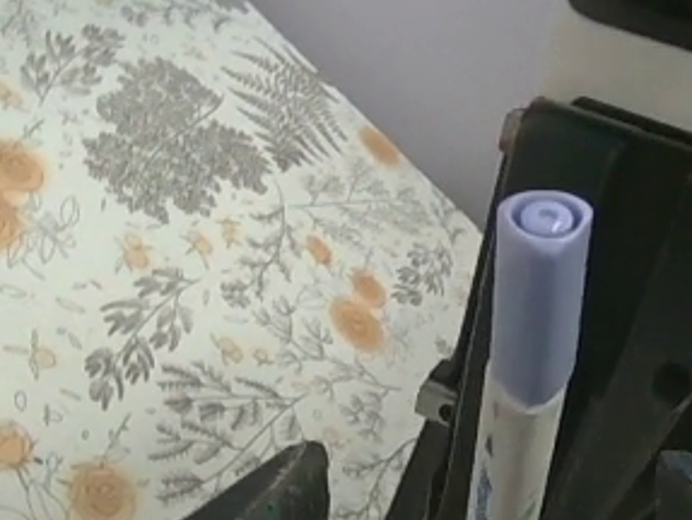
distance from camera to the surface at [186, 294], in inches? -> 19.2 in
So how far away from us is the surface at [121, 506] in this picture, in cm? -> 37.9 cm
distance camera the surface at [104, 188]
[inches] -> 19.7 in
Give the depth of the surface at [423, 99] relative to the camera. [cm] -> 78.7 cm
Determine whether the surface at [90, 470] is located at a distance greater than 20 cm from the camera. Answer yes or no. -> Yes
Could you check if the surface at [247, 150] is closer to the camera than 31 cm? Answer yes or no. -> No
